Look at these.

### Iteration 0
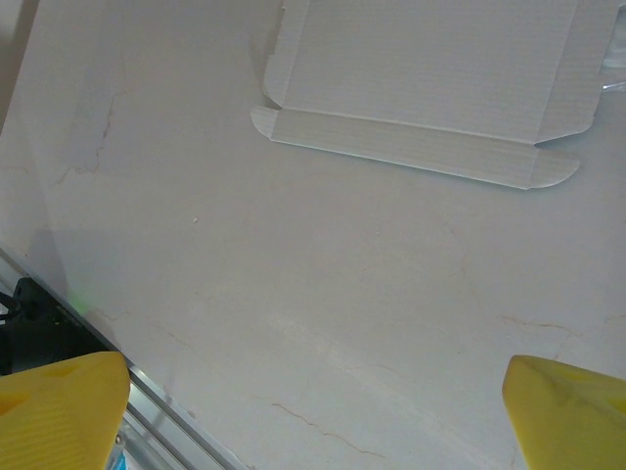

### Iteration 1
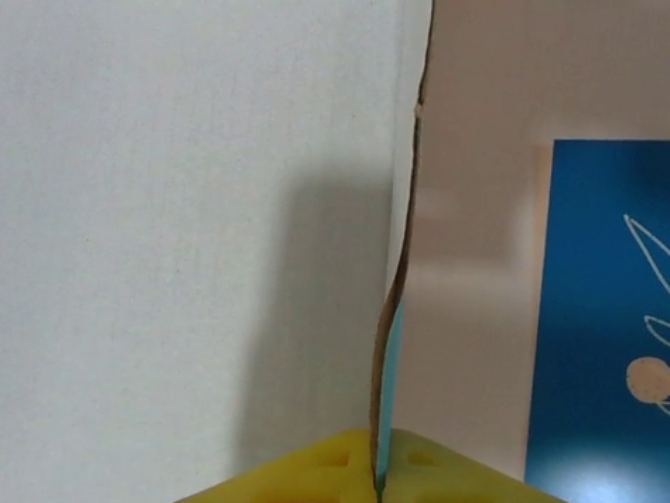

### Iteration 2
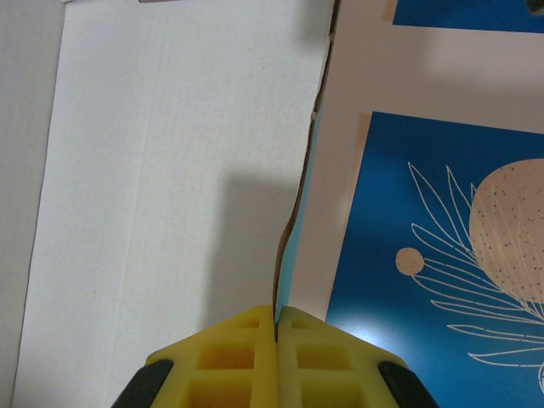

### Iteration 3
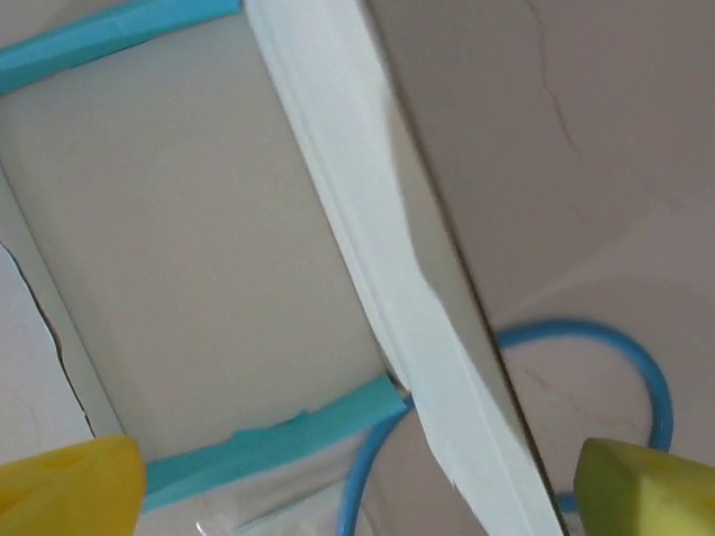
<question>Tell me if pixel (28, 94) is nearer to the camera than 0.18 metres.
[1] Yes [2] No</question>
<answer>2</answer>
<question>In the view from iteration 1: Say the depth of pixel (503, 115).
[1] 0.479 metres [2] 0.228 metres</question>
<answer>1</answer>
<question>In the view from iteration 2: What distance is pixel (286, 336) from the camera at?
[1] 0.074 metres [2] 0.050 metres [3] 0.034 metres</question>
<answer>1</answer>
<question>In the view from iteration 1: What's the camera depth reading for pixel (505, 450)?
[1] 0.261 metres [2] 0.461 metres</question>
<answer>2</answer>
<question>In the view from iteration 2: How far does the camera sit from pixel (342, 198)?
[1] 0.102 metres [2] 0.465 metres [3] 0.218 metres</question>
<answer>2</answer>
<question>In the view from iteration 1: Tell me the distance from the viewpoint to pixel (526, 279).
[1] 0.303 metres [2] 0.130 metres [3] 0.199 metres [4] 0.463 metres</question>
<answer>4</answer>
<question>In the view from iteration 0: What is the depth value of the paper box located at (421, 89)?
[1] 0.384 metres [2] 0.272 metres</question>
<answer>2</answer>
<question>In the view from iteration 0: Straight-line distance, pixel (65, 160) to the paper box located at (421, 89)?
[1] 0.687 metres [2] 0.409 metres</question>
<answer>2</answer>
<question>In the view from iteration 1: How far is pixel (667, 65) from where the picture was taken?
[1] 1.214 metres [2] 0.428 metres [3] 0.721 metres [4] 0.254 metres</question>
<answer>2</answer>
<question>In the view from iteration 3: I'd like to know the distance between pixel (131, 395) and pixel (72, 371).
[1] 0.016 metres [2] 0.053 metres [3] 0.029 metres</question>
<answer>3</answer>
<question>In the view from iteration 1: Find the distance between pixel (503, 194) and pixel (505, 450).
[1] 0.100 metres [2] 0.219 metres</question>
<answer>2</answer>
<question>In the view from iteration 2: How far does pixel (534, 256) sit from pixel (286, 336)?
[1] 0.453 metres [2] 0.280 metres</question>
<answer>1</answer>
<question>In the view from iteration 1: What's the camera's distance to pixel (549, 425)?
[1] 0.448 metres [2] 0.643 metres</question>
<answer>1</answer>
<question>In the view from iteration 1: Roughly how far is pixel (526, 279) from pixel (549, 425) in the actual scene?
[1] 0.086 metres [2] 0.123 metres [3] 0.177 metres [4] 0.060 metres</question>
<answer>2</answer>
